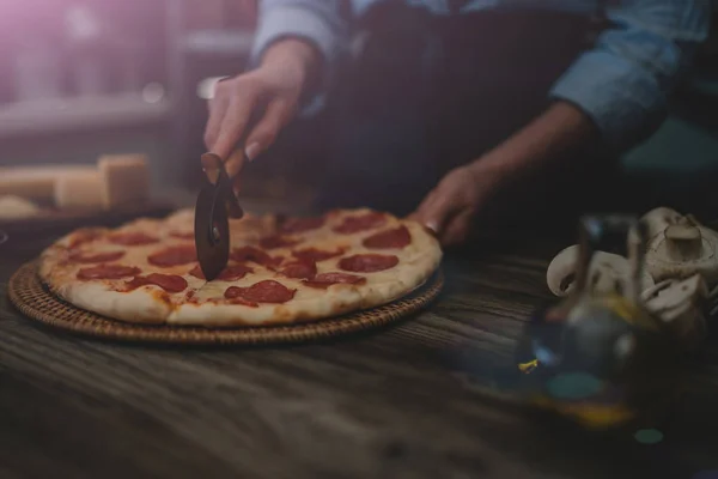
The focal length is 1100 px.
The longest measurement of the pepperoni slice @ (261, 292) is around 5.3 centimetres.
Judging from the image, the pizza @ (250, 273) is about 32.9 centimetres long.
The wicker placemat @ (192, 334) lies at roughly 78.2 centimetres from the camera.
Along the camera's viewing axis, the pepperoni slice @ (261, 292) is 83.3 centimetres out.
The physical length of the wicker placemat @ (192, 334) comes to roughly 30.4 centimetres.
